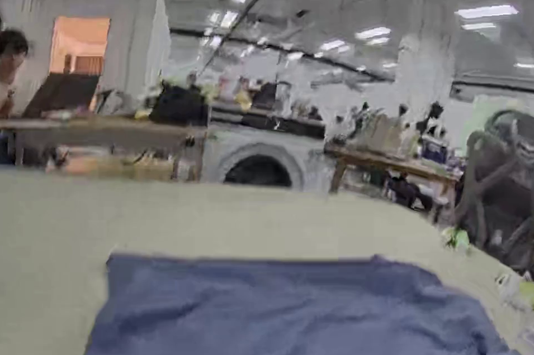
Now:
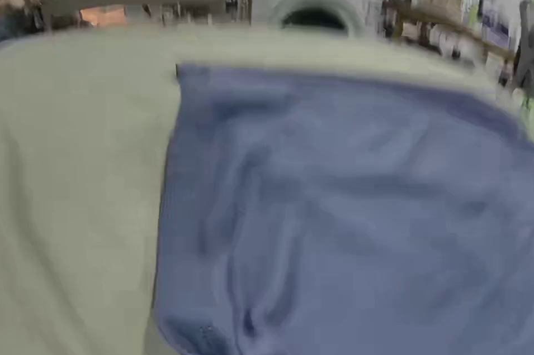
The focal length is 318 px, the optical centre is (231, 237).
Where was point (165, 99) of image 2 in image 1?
[95, 292]
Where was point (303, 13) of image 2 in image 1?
[250, 160]
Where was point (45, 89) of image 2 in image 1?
[0, 257]
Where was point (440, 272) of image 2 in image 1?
out of view
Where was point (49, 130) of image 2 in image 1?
out of view
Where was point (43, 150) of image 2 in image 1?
out of view
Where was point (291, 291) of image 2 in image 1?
out of view
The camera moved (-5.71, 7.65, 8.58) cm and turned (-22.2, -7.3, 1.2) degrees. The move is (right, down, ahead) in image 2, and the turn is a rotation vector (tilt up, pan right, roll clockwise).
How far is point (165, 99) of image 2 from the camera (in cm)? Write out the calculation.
In image 1: (95, 292)
Lens distortion: too large to triangulate
Estimated depth ≈ 34.6 cm
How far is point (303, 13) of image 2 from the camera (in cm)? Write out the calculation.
In image 1: (250, 160)
Lens distortion: too large to triangulate
Estimated depth ≈ 112.9 cm
